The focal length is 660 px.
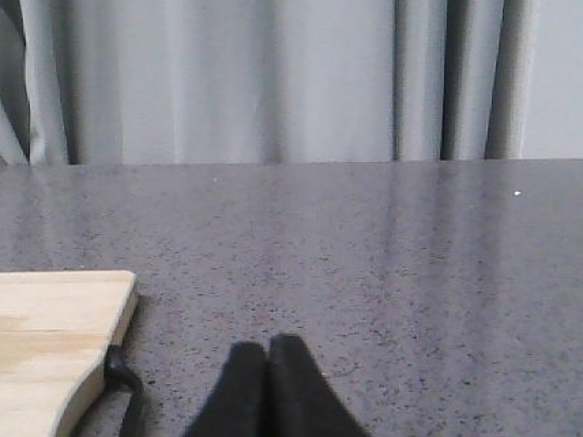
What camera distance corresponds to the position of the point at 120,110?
0.717 m

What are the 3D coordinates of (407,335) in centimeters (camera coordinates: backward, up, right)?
(-36.3, -6.3, 6.3)

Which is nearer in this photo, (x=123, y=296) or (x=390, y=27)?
(x=123, y=296)

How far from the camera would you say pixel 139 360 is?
1.104 ft

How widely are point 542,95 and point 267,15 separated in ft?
0.980

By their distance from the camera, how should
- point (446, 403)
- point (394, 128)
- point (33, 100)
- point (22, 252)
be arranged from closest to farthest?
point (446, 403) → point (22, 252) → point (33, 100) → point (394, 128)

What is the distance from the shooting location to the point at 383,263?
1.496ft

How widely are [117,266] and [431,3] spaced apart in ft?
1.380

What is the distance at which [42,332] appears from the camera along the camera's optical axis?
0.325 m

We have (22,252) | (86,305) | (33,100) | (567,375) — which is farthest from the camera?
(33,100)

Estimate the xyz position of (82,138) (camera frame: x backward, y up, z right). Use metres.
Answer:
(-0.714, 0.087, -0.226)

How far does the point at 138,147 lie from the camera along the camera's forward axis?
0.722m

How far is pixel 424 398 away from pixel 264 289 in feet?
0.449

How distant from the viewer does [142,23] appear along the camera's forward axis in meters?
0.680

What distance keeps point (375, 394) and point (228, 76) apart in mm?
450

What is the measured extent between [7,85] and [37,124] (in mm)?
48

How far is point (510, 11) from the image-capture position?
69.3 centimetres

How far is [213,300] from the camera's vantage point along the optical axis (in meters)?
0.400

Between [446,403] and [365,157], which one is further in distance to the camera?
[365,157]

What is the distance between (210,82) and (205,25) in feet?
0.187

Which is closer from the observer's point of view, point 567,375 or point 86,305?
point 567,375

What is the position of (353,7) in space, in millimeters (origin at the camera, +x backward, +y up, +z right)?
(-666, 211, 62)

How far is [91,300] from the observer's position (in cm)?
35.8
